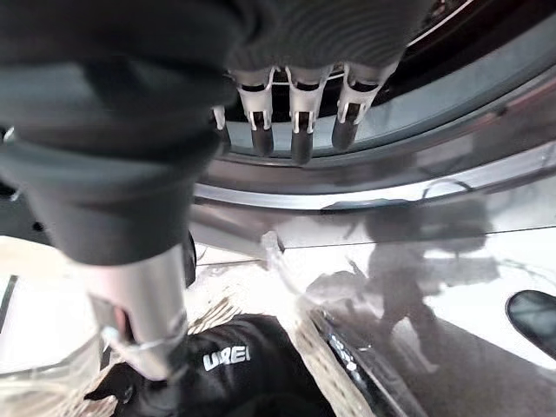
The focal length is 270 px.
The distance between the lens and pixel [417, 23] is 62 millimetres.
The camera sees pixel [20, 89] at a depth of 41 millimetres.
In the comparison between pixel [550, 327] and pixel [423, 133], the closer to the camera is pixel [423, 133].
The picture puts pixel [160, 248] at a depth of 64 millimetres.
